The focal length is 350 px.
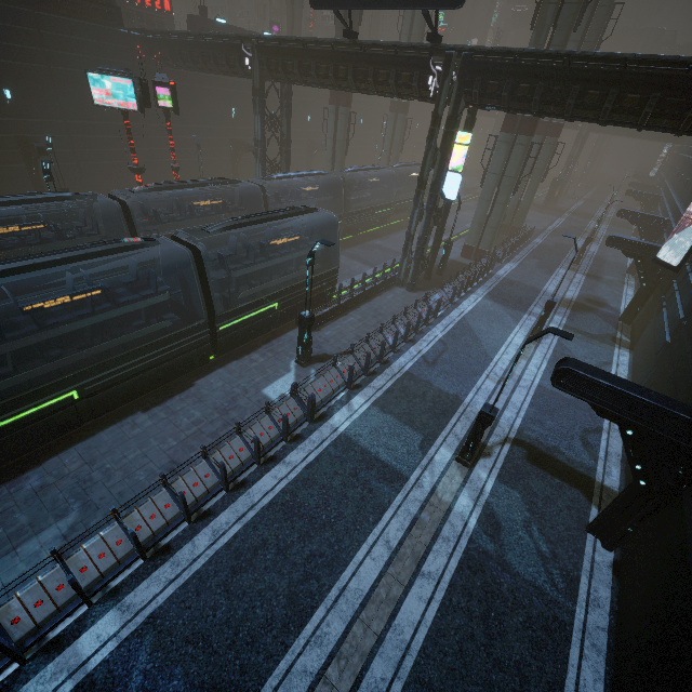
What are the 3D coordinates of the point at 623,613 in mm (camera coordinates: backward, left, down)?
(-8484, -6801, 6562)

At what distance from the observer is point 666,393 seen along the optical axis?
11984 mm

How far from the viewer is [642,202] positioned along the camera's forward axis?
41.7 metres

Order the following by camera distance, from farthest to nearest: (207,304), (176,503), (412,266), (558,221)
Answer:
1. (558,221)
2. (412,266)
3. (207,304)
4. (176,503)

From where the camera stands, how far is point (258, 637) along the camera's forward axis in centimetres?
753

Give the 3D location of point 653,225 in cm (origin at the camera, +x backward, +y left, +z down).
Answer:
(-2864, -2546, -998)

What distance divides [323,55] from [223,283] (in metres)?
14.1

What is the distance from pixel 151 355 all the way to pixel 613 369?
21.5 metres

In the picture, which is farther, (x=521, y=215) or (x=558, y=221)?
(x=558, y=221)

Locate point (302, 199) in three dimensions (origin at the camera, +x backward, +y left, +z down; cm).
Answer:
(-2470, 313, -1046)

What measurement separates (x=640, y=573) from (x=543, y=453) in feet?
14.6

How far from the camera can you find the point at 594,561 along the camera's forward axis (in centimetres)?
973

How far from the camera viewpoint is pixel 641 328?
67.0 ft

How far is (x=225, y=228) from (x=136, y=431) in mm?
8001

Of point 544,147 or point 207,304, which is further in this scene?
point 544,147

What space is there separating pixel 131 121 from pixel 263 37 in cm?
1575

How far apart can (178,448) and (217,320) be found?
16.6 ft

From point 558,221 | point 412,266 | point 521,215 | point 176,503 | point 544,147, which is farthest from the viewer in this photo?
point 558,221

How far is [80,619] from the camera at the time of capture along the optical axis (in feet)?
24.4

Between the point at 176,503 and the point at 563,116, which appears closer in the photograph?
the point at 176,503

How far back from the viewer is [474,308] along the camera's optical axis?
21734 mm

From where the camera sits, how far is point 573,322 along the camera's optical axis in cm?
2178

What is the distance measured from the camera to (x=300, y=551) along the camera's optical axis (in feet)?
29.6
